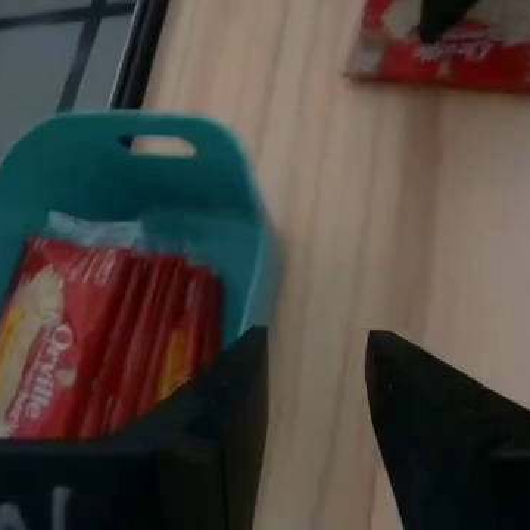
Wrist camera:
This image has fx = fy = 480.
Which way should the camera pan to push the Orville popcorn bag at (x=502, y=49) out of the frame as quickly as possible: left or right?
left
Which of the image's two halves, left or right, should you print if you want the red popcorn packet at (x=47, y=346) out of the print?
right
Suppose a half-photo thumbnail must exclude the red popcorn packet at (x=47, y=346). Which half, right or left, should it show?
right
